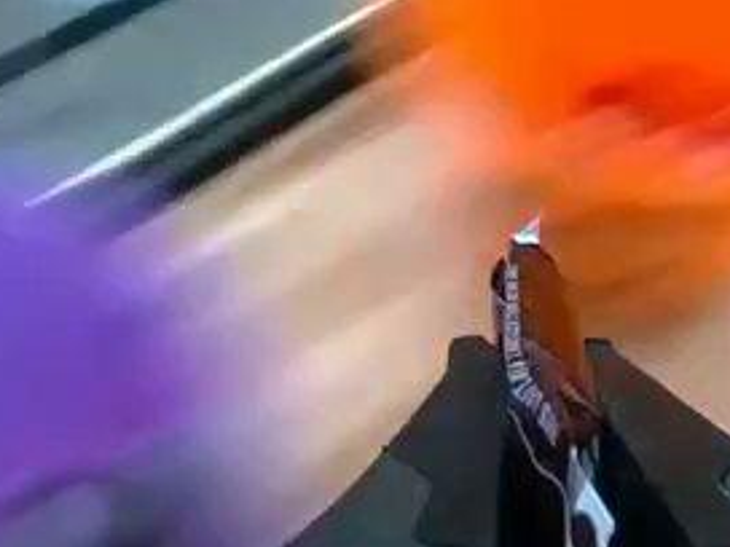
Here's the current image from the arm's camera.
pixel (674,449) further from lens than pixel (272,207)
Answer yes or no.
No.
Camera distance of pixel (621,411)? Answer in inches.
Roughly 3.3 inches.
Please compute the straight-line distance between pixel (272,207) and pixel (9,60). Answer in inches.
Roughly 58.0 inches.
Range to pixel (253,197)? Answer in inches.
Roughly 15.3 inches.
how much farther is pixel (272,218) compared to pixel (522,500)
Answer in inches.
Roughly 12.4 inches.
